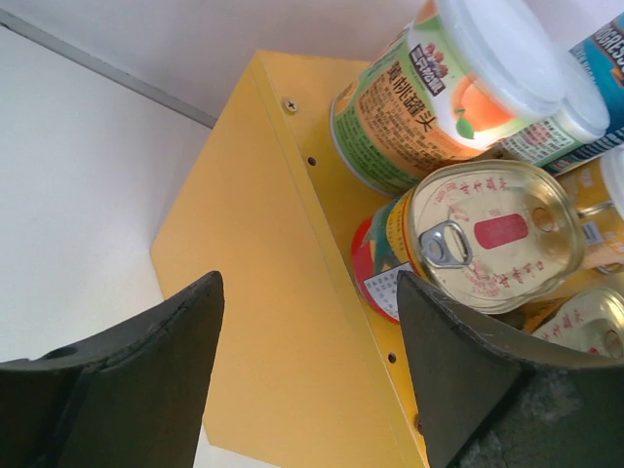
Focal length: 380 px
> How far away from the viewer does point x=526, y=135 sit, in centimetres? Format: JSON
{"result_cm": 23}
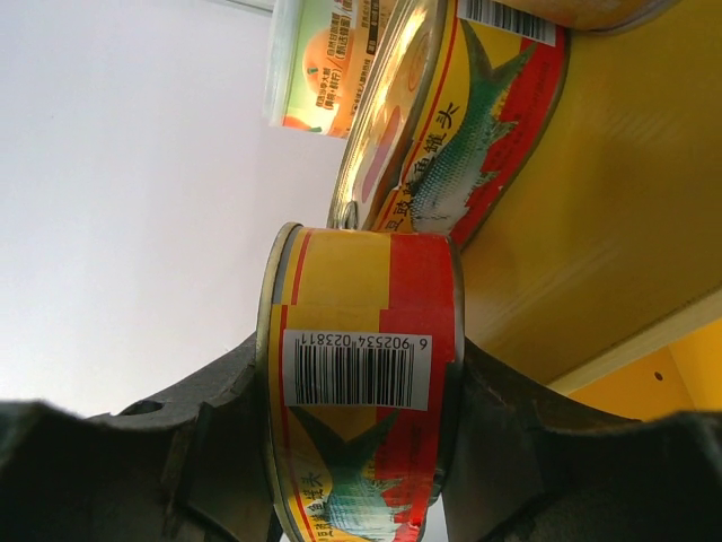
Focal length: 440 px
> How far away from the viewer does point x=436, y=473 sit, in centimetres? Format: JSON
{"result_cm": 10}
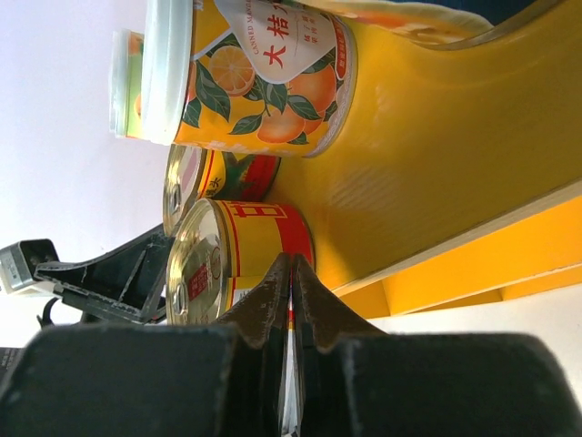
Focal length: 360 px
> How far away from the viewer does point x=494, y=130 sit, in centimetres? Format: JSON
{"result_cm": 9}
